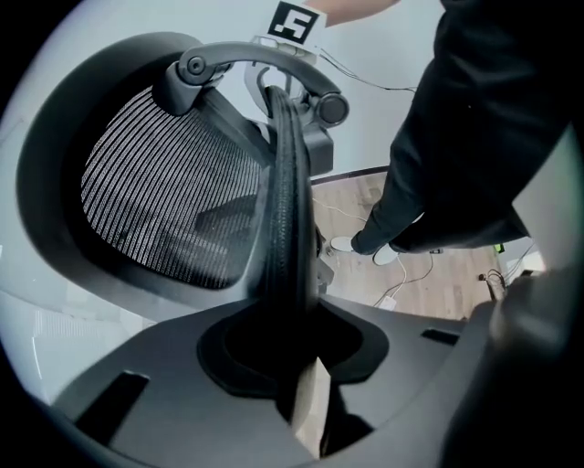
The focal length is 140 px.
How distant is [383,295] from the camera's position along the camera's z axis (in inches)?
32.18

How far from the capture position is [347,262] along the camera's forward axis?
98.5cm

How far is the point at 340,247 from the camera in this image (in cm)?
99.7

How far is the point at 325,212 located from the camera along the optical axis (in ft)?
3.92

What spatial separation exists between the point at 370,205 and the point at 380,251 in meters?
0.43

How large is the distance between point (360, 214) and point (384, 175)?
53.5 centimetres

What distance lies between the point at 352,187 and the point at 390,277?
0.84m

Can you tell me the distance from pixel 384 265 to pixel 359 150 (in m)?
0.95

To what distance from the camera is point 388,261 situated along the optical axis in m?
0.85

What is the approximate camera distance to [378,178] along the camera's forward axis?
45.61 inches

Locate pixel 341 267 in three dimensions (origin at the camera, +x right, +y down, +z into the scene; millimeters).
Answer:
(380, 270, 986)

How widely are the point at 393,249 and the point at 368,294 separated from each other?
0.37m

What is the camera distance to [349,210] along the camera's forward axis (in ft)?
3.71

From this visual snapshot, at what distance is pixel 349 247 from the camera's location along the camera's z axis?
966 mm

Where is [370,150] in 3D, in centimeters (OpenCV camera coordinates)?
(68.5, -70.0, 98.9)

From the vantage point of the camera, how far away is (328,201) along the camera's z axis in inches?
48.15

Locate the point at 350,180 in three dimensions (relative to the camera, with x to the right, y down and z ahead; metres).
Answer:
(0.579, -0.498, 1.235)
